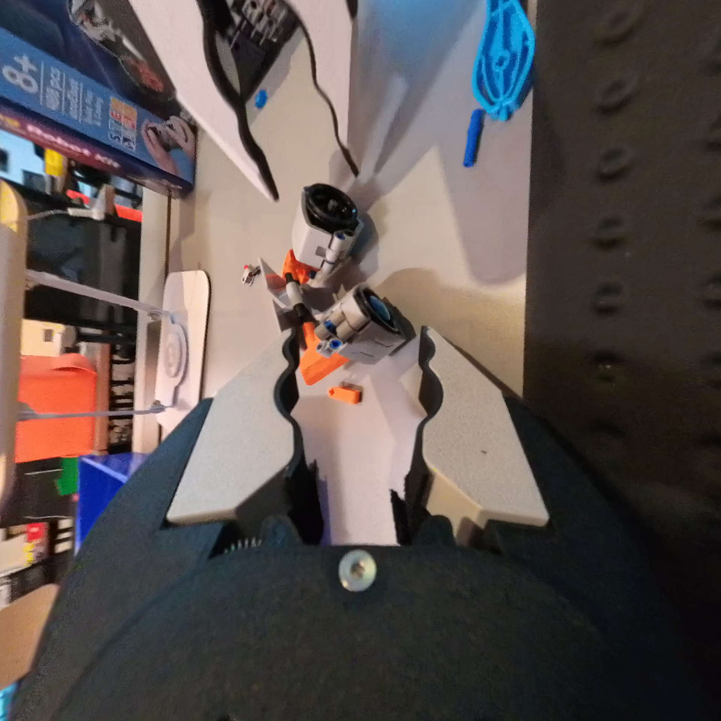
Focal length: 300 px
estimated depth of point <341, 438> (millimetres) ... 205
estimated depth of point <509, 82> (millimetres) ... 135
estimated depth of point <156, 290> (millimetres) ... 507
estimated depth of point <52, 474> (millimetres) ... 2054
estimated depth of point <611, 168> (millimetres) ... 98
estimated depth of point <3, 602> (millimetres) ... 3422
